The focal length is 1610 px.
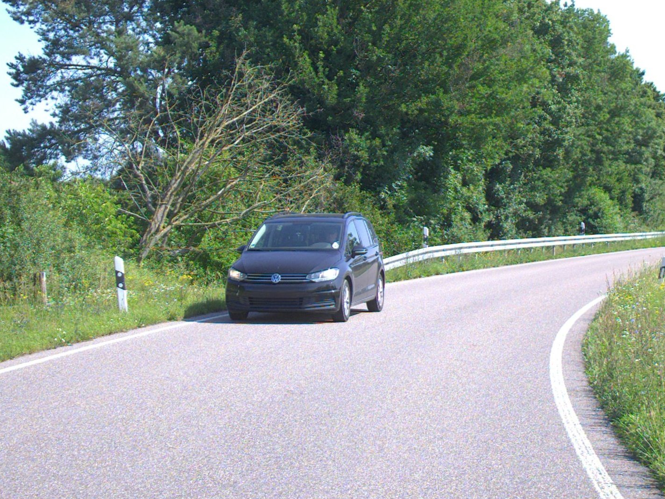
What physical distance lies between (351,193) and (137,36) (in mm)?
7895

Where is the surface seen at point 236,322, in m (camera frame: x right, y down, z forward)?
(-1.38, 1.04, 23.26)

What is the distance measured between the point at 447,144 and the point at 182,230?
16.3 m

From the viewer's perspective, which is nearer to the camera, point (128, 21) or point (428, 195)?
point (428, 195)

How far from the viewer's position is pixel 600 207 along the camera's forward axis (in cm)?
6681

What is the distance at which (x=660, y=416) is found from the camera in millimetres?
10972

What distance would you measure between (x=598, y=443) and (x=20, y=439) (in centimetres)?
394

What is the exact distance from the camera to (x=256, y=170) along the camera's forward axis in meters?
41.9

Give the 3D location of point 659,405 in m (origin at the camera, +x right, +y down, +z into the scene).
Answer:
(2.29, 1.08, 11.24)

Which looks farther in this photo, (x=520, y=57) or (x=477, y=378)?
(x=520, y=57)

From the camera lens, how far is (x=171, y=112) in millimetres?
43186

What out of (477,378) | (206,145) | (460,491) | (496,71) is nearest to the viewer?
(460,491)

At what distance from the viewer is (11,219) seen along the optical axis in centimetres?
3716

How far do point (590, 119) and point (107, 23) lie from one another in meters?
22.3

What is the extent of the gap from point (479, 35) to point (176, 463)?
39.5 meters

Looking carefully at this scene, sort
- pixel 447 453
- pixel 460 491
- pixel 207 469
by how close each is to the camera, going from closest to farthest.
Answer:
pixel 460 491 → pixel 207 469 → pixel 447 453

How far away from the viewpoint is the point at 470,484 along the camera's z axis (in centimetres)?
929

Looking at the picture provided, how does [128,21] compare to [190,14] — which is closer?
[190,14]

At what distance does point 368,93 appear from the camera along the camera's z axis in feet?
155

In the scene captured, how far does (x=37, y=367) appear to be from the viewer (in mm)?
16375

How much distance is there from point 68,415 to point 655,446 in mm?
4570

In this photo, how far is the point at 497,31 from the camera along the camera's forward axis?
50.9 m

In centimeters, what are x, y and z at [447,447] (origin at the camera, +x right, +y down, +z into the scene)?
(77, 131, 1073)
